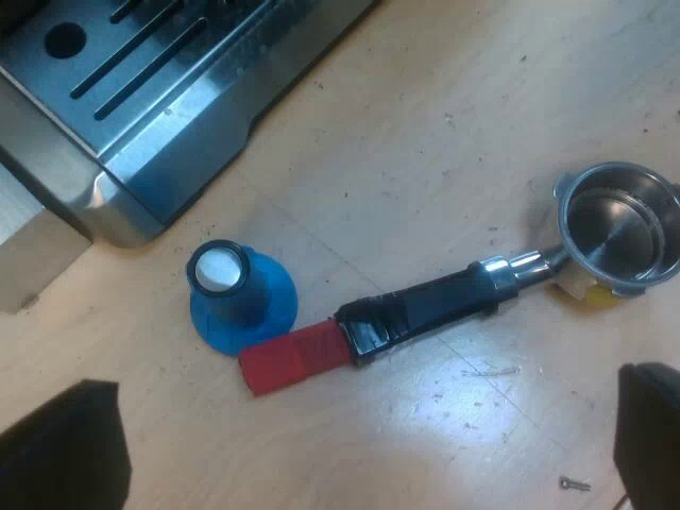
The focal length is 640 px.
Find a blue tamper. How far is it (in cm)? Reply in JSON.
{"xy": [239, 292], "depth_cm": 24.8}
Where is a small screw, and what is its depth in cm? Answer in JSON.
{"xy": [574, 483], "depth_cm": 29.0}
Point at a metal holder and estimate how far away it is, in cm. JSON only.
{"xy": [618, 226], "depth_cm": 30.0}
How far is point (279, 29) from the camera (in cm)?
29.3
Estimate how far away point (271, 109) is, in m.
0.339
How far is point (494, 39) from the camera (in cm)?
34.8
